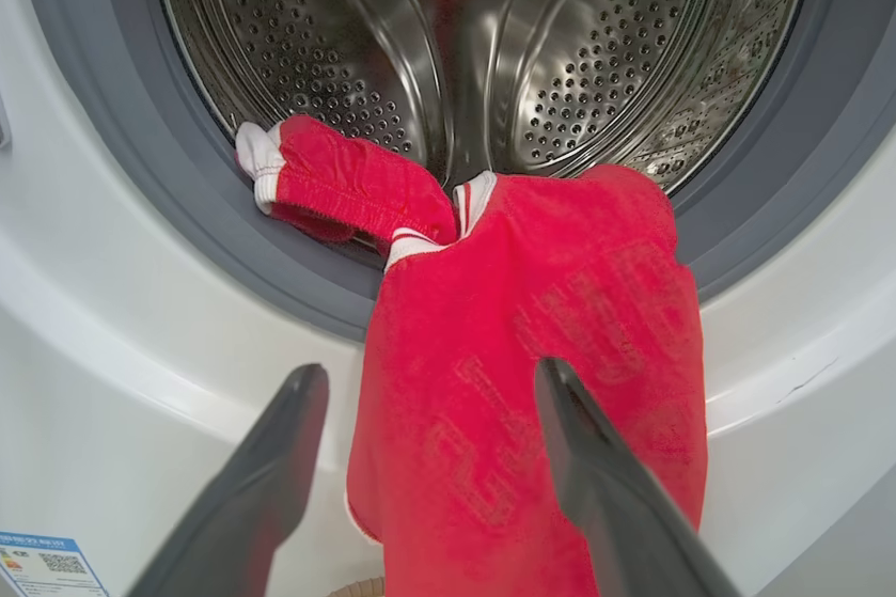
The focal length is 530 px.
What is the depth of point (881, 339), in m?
0.24
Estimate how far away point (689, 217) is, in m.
0.25
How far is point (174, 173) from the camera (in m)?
0.20
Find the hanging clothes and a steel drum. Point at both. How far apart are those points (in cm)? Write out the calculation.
Hanging clothes: at (512, 413), depth ≈ 22.0 cm
Steel drum: at (597, 29), depth ≈ 46.0 cm
Gap in the image plane ≈ 29.9 cm
Depth gap = 46.0 - 22.0 = 24.0 cm
Total distance = √(gap in the image plane² + depth gap²) = √(29.9² + 24.0²) = 38.3 cm
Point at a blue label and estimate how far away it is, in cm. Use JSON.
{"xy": [44, 565], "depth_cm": 33.3}
